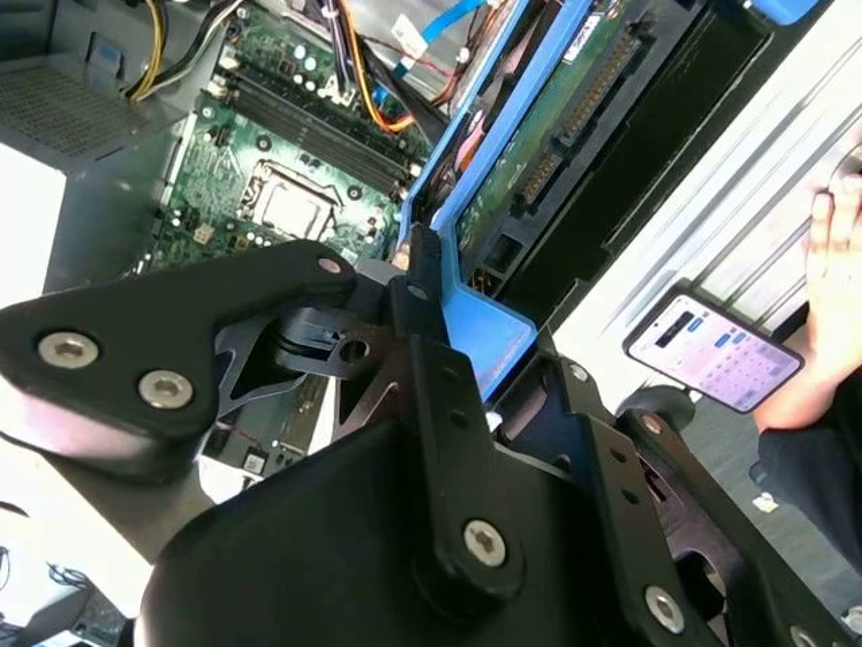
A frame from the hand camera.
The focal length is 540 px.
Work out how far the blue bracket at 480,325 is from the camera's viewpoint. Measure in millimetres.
133 millimetres.

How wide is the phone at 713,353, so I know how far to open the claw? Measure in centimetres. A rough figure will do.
8 centimetres.

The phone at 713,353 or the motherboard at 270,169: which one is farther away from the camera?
The phone.

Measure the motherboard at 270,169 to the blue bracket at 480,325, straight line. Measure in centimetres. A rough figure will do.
32 centimetres.

